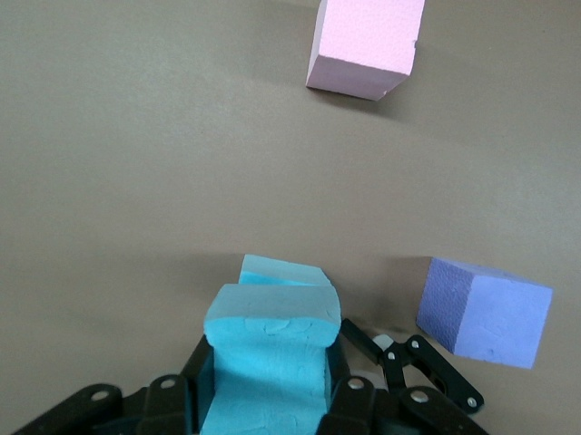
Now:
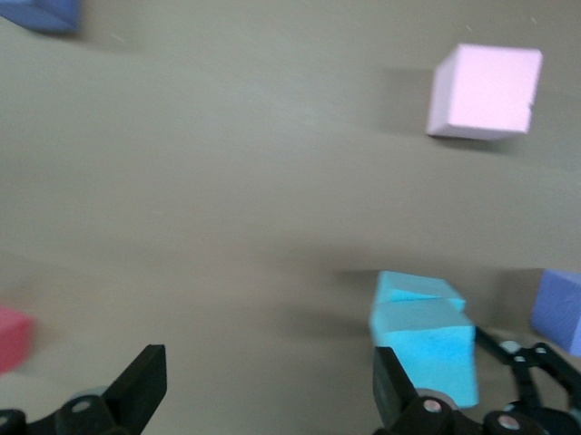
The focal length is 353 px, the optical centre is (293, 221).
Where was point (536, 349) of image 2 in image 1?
[410, 343]
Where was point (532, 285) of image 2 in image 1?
[419, 276]
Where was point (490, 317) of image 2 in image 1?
[371, 313]
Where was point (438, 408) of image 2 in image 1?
on the gripper
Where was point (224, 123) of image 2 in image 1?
[37, 41]
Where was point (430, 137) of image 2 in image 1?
[309, 90]
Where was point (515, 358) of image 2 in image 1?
[386, 355]
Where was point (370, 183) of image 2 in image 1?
[234, 141]
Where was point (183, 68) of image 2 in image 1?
out of view
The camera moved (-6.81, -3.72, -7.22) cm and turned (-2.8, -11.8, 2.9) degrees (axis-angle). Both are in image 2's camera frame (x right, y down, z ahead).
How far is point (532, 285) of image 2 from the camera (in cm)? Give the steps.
In image 1: (419, 276)
Lens distortion: small
Corrected for the turn = (419, 276) rotated by (2.8, 11.8, -2.9) degrees = (510, 254)
Shift in y = 254 − 285 = -31 px
Pixels from centre = 254 − 221 = 33 px
Depth = (focal length × move down − pixels from centre × move ahead) ÷ shift = (353 × (-3.72) − 33 × (-7.22)) ÷ (-31) = (-1313.16 − (-238.26)) ÷ (-31) = -1074.9 ÷ (-31) = 34.7 cm
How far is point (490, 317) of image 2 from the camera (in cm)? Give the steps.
In image 1: (371, 313)
Lens distortion: small
Corrected for the turn = (371, 313) rotated by (2.8, 11.8, -2.9) degrees = (455, 294)
Shift in x = 455 − 490 = -35 px
Pixels from centre = 455 − 293 = 162 px
Depth = (focal length × move right − pixels from centre × move ahead) ÷ shift = (353 × (-6.81) − 162 × (-7.22)) ÷ (-35) = (-2403.93 − (-1169.64)) ÷ (-35) = -1234.29 ÷ (-35) = 35.3 cm
